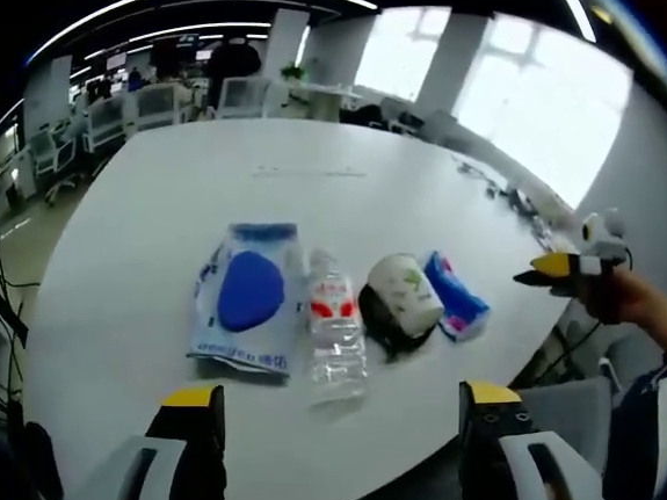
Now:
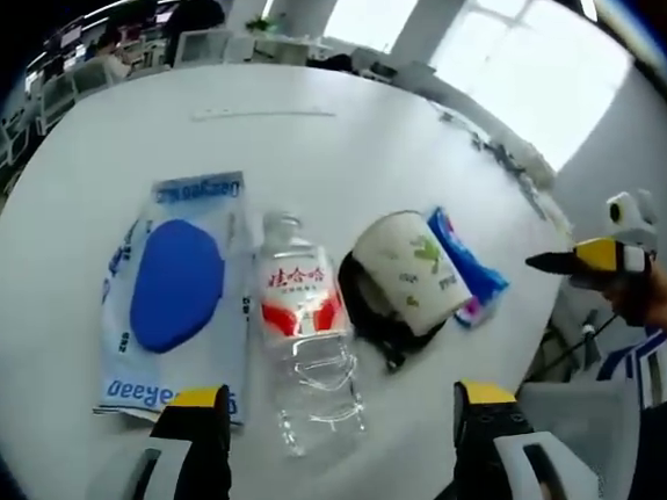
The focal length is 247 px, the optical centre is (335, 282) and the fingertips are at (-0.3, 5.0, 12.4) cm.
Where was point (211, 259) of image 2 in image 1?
[275, 278]
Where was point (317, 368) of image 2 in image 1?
[339, 347]
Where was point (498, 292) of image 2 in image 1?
[480, 314]
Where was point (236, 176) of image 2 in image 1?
[291, 227]
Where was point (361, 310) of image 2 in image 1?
[371, 318]
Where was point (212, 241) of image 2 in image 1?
[275, 267]
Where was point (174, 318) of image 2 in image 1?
[250, 311]
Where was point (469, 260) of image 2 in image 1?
[459, 290]
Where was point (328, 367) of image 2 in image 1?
[346, 347]
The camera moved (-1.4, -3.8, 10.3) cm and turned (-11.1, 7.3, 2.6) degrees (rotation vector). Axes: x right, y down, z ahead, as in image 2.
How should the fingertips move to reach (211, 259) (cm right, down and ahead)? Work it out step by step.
Same point in image 1: (275, 278)
Lens distortion: too large to triangulate
Estimated depth ~ 17.4 cm
Right of the camera ~ -9.6 cm
Down from the camera ~ -1.8 cm
Offset = (right, down, depth) - fingertips = (-9.6, -1.8, 17.4) - (-0.3, 5.0, 12.4) = (-9.3, -6.8, 5.0) cm
If I closed now, would that point be between the fingertips? no
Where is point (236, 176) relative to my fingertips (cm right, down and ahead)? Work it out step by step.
Same point in image 1: (291, 227)
Lens distortion: too large to triangulate
Estimated depth ~ 20.3 cm
Right of the camera ~ -9.4 cm
Down from the camera ~ -9.9 cm
Offset = (right, down, depth) - fingertips = (-9.4, -9.9, 20.3) - (-0.3, 5.0, 12.4) = (-9.1, -14.9, 7.9) cm
If I closed now, would that point be between the fingertips? no
